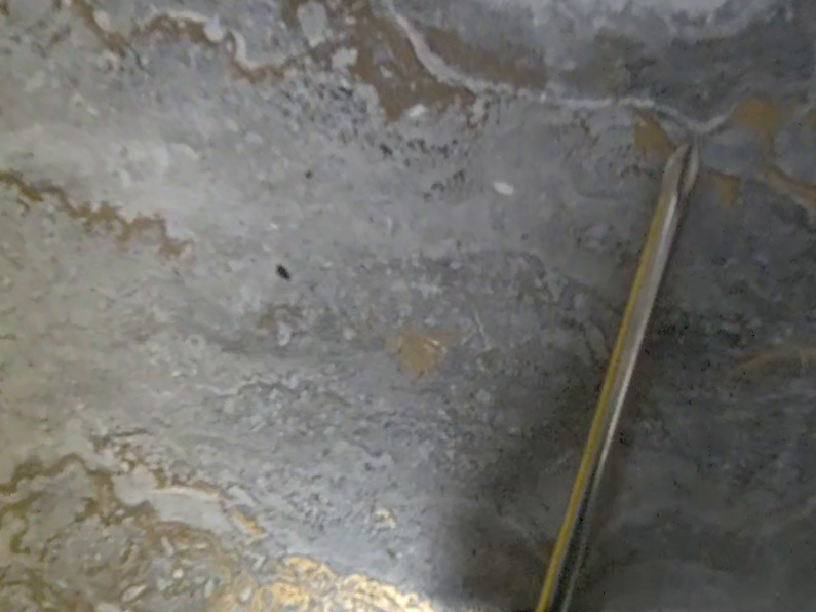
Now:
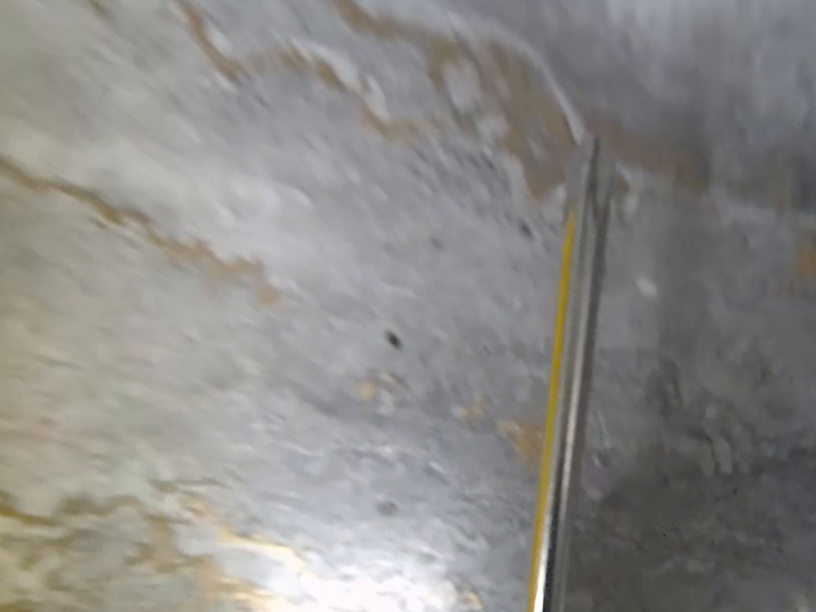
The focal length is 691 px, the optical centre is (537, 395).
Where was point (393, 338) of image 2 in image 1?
[283, 271]
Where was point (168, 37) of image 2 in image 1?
[62, 24]
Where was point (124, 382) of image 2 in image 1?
[57, 347]
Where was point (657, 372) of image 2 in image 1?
[524, 269]
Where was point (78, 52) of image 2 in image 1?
out of view
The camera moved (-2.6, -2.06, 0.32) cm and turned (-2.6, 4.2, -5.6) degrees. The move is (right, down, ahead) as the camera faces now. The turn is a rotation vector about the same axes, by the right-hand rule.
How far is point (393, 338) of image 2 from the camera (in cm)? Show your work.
In image 1: (283, 271)
Lens distortion: small, but non-square pixels can throw off triangulation
Depth by eye ≈ 10.8 cm
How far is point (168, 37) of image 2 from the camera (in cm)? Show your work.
In image 1: (62, 24)
Lens distortion: small, but non-square pixels can throw off triangulation
Depth by eye ≈ 10.3 cm
